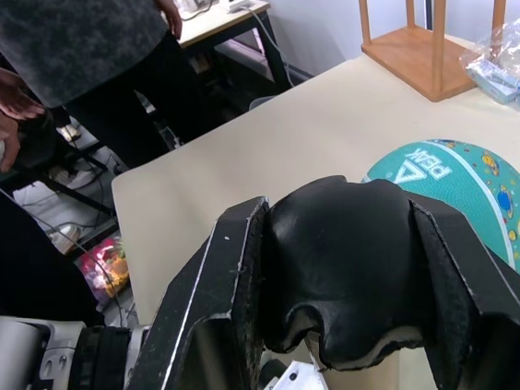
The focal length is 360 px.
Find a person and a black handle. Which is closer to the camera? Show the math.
Person: at (100, 48), depth ≈ 80.6 cm
Black handle: at (343, 273), depth ≈ 6.9 cm
Compare the depths: 6.9 < 80.6
Answer: black handle
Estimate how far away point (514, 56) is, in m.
0.57
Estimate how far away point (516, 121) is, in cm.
53.7
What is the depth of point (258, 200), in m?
0.09
